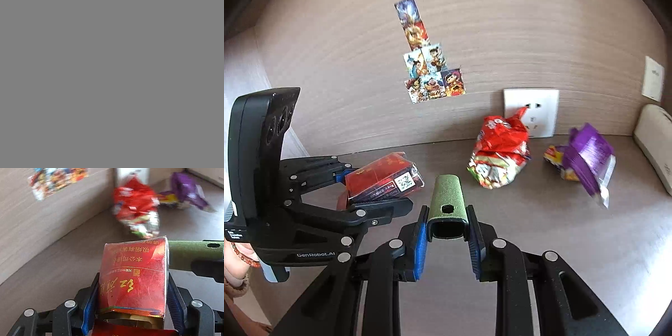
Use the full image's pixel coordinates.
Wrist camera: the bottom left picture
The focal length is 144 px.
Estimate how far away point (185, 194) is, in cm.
22.4
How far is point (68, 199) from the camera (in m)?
0.197
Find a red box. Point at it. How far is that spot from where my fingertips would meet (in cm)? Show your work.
Where the fingertips would meet: pixel (131, 279), depth: about 13.1 cm
Red box: pixel (135, 280), depth: about 8.4 cm
Ahead = object depth - fingertip depth = 8.4 - 13.1 = -4.7 cm
Right of the fingertips: about 0.3 cm
Down from the fingertips: about -1.2 cm
Total distance = sqrt(ahead^2 + right^2 + down^2) = sqrt((-4.7)^2 + 0.3^2 + (-1.2)^2) = 4.9 cm
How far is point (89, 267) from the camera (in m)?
0.192
